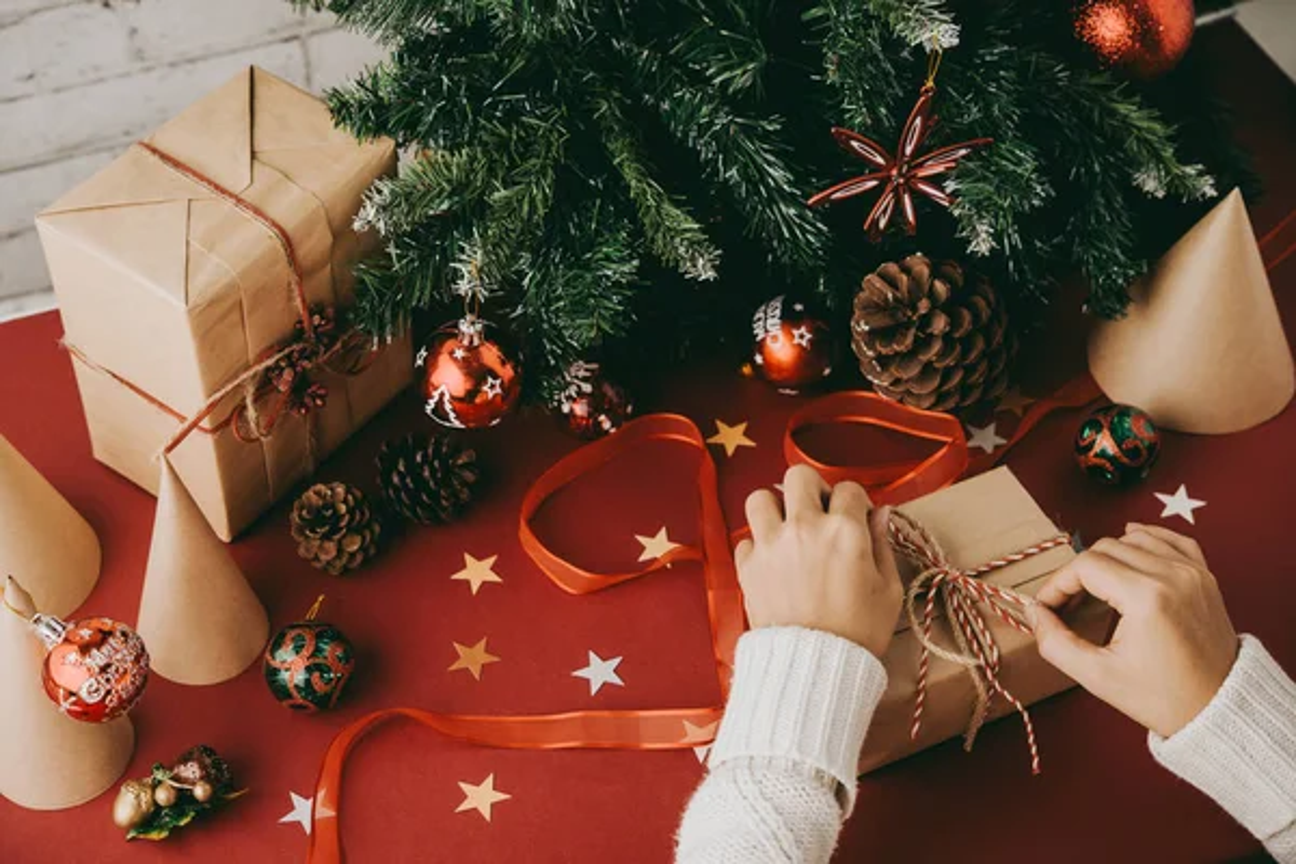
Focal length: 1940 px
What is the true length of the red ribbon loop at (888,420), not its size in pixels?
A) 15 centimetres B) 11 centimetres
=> B)
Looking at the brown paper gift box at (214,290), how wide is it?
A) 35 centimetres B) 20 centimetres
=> B)
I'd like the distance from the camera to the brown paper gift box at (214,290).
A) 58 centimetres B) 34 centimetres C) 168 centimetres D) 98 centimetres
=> D)
